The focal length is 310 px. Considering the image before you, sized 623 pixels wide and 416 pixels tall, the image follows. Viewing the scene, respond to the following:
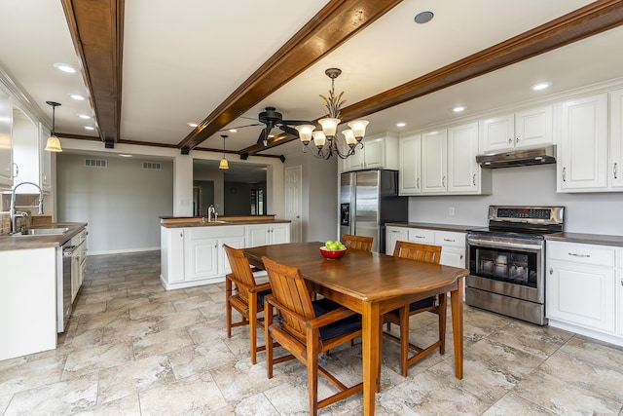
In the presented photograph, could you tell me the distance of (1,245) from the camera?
7.97 feet

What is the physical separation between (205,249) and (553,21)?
438cm

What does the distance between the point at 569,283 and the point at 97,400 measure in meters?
3.98

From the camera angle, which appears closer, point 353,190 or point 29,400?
point 29,400

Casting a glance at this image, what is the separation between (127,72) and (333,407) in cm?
318

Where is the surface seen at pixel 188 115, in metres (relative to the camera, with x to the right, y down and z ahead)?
(-1.66, -1.25, 4.16)

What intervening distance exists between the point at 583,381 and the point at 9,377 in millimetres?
4068

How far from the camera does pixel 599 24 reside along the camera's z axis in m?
1.90

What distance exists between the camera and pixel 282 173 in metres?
7.76

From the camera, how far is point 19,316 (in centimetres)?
247

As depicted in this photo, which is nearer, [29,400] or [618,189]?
[29,400]

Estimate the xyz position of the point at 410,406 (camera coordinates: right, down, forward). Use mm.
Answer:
(608, 1222, 1894)

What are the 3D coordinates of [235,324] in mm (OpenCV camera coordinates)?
(-705, 1077, 2836)

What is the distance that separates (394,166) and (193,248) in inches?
131

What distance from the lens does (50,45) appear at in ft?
7.63

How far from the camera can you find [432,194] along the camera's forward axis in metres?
4.49

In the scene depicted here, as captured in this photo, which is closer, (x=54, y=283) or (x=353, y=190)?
(x=54, y=283)

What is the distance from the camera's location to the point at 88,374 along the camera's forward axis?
2225 millimetres

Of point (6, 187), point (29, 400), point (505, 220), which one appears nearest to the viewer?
point (29, 400)

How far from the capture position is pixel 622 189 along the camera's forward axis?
9.27 feet

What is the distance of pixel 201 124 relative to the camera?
4.54 metres

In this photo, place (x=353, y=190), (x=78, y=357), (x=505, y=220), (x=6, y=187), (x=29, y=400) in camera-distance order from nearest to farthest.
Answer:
(x=29, y=400), (x=78, y=357), (x=6, y=187), (x=505, y=220), (x=353, y=190)

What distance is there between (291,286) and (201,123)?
3.57 meters
